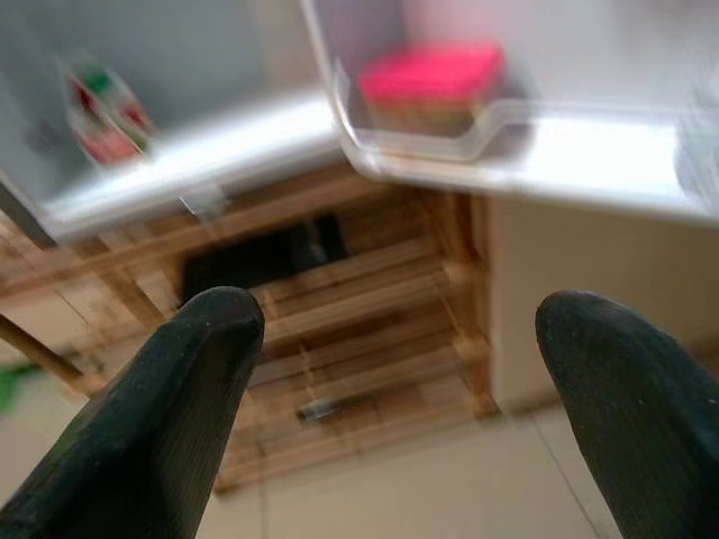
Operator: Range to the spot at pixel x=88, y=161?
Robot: The distance from the camera to the spot at pixel x=88, y=161 is 54.0 centimeters.
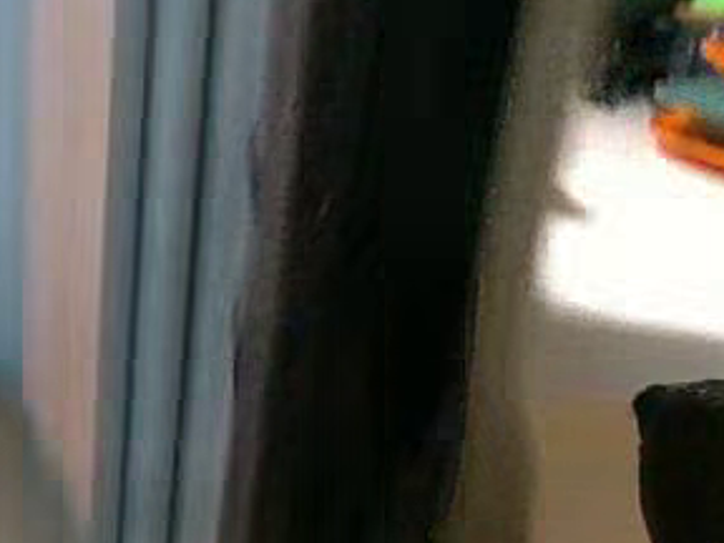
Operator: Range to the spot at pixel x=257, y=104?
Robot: The distance from the camera to the spot at pixel x=257, y=104 is 8.0 centimeters.
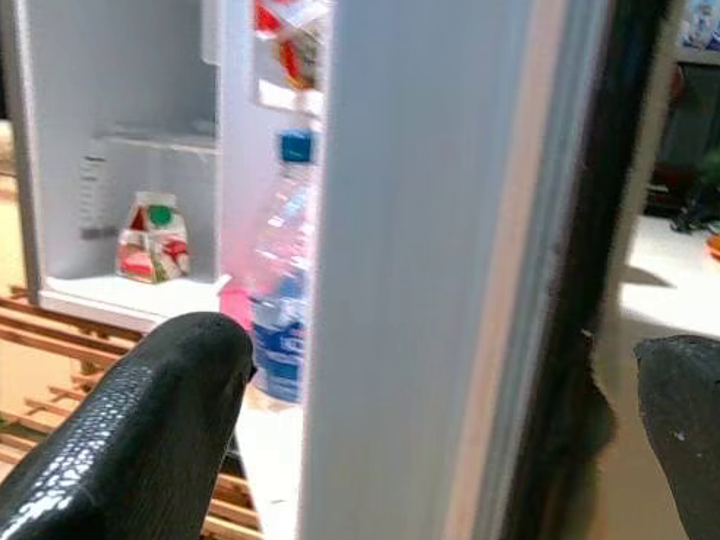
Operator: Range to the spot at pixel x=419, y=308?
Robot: The distance from the camera to the spot at pixel x=419, y=308 is 23.9 centimeters.
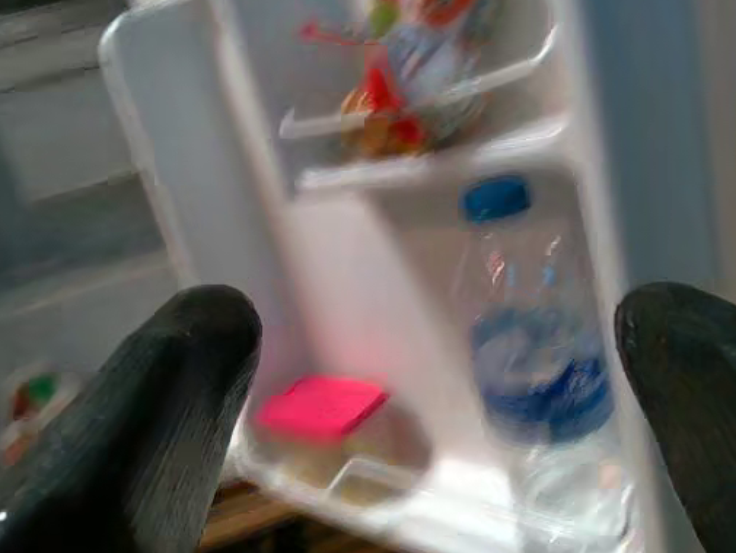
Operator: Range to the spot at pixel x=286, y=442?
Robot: The distance from the camera to the spot at pixel x=286, y=442 is 41.6 centimeters.
